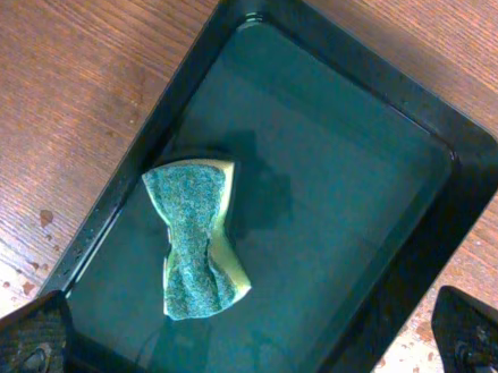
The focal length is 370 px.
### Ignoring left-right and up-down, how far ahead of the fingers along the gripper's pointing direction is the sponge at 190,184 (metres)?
0.117 m.

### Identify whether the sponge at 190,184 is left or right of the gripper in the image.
Left.

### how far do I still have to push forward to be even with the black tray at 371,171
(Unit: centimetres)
15.3 cm.

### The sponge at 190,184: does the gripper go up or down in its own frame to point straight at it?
Down.

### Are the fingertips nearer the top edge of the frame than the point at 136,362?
Yes.

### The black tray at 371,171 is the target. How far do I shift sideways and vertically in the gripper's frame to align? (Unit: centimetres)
Right: 7.8 cm, down: 3.2 cm.

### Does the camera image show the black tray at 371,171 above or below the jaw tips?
Above.

